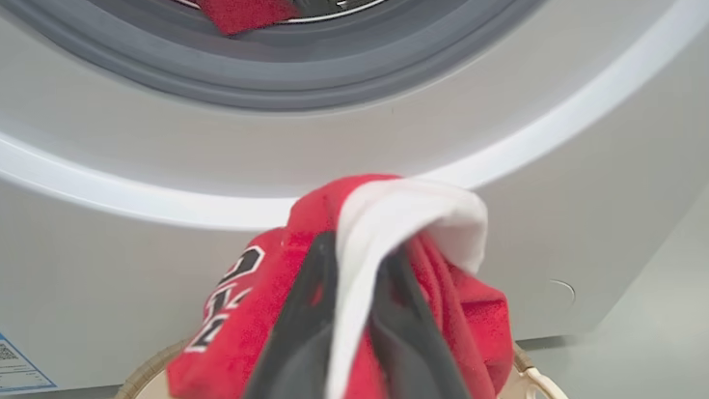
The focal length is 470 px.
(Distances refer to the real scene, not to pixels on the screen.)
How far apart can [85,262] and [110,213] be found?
48 mm

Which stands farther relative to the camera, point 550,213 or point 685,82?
point 550,213

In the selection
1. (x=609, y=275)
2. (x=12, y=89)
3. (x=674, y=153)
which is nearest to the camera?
(x=12, y=89)

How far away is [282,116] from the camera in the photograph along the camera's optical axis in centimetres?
25.2

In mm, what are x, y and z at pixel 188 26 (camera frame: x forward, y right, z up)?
(247, -89, 92)

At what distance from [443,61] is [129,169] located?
18.1 centimetres

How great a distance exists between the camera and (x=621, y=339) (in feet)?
1.594

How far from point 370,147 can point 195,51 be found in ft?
0.353

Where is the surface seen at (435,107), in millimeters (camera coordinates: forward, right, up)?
(257, 46, 50)

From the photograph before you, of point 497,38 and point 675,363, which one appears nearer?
point 497,38

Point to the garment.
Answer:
(413,214)

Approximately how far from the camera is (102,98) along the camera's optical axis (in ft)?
0.759

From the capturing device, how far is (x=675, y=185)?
30.7cm

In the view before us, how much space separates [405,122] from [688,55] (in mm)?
149

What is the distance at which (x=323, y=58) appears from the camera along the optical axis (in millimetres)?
235

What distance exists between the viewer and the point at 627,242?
0.348 meters

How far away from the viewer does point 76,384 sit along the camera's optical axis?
39.6cm

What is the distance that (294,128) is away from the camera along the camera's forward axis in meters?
0.258
